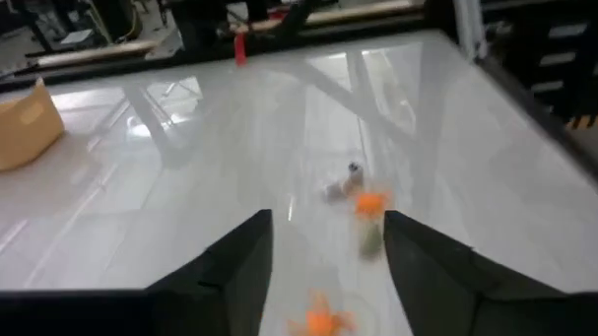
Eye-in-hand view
Let me check the distance from pixel (535,89) to the orange trinket at (320,324). Reply in plain English. Answer: Roughly 20.4 inches in a straight line.
Say whether the orange trinket at (320,324) is located less than 8.8 inches from the camera that shot this. True or false? Answer: true
Guess how far pixel (101,207) is from the lens. Reply in plain English. Answer: Pixel (101,207) sits about 10.4 inches away.
Do you think pixel (386,113) or pixel (535,89) is closer to the camera? Reply in plain English. Answer: It looks like pixel (386,113) is nearer.
Could you check if pixel (381,126) is closer to the camera than 4.7 inches? True or false? Answer: false
How far from the camera would you say pixel (64,302) is? Reply in plain English. Answer: About 1.4 inches.
Pixel (336,166) closer than pixel (374,249)? True or false? Answer: false
